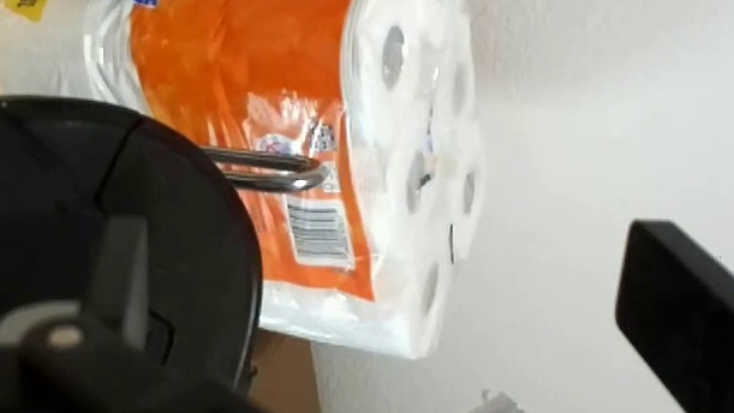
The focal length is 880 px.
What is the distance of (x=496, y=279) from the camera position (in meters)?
1.02

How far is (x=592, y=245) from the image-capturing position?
3.117ft

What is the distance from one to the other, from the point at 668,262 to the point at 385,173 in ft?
1.37

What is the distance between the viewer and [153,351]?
287 mm

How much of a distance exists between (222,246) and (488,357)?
80.4 centimetres

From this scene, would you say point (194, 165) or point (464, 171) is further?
point (464, 171)

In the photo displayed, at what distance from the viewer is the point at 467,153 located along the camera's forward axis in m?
0.75

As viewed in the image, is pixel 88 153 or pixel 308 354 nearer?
pixel 88 153

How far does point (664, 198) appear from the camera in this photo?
893 mm

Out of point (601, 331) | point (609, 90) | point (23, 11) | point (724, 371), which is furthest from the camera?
point (601, 331)

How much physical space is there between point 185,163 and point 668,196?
2.241 ft

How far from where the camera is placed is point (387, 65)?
55.1cm

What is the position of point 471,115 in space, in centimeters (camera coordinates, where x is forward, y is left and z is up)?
(74.4, -8.3, 7.5)

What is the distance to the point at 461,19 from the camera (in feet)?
2.26

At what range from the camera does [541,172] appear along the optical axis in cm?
92.2

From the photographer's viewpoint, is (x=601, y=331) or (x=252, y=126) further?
(x=601, y=331)

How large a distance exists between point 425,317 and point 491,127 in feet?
0.93

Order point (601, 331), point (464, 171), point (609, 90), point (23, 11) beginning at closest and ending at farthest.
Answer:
1. point (23, 11)
2. point (464, 171)
3. point (609, 90)
4. point (601, 331)

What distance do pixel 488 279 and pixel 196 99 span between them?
541 mm

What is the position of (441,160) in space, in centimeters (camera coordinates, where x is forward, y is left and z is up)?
(67.3, -5.3, 3.5)

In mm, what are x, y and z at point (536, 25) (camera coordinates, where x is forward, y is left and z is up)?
(834, -151, 166)

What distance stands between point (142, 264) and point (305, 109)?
0.40m

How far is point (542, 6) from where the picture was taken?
2.699 feet
